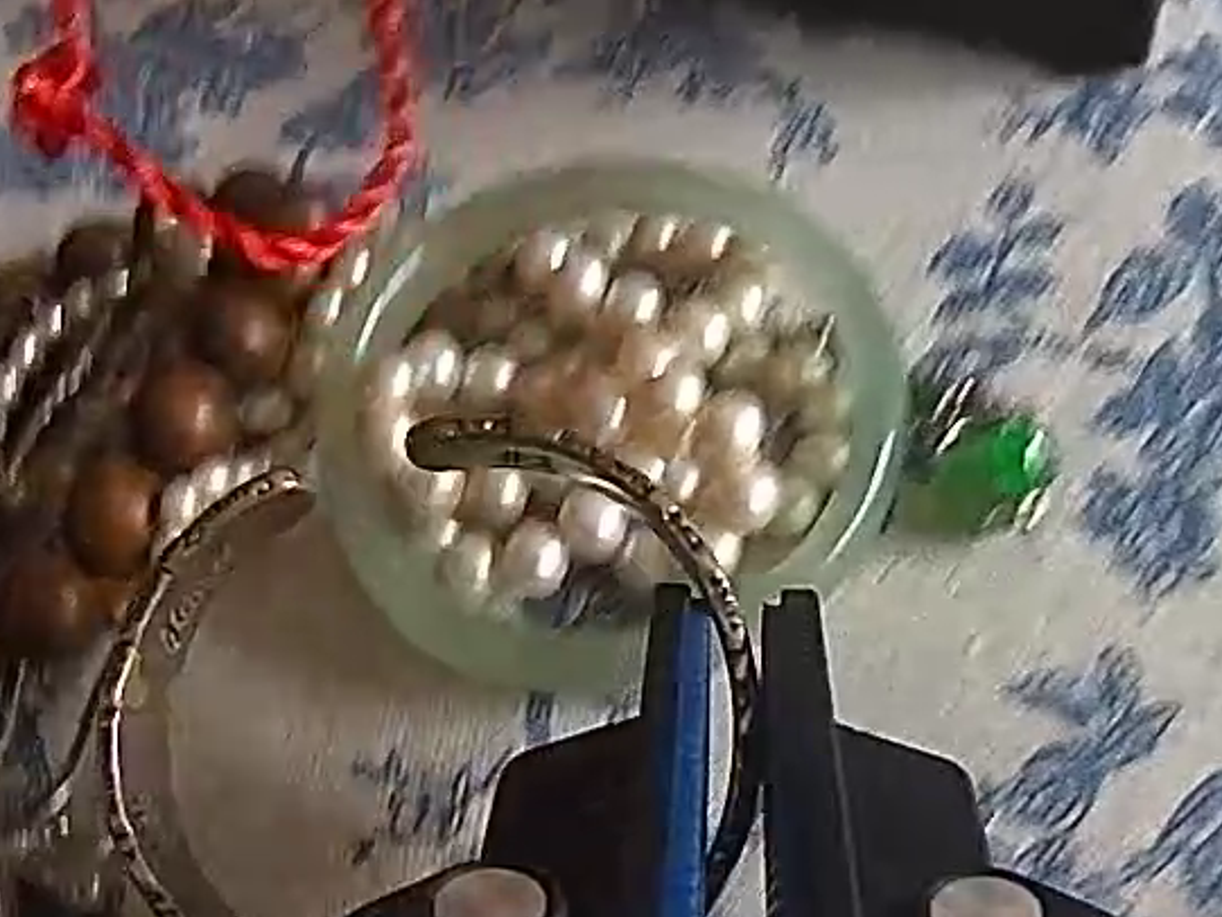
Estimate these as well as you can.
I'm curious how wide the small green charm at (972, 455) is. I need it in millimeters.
18mm.
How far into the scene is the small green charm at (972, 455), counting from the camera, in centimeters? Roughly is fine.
16cm.
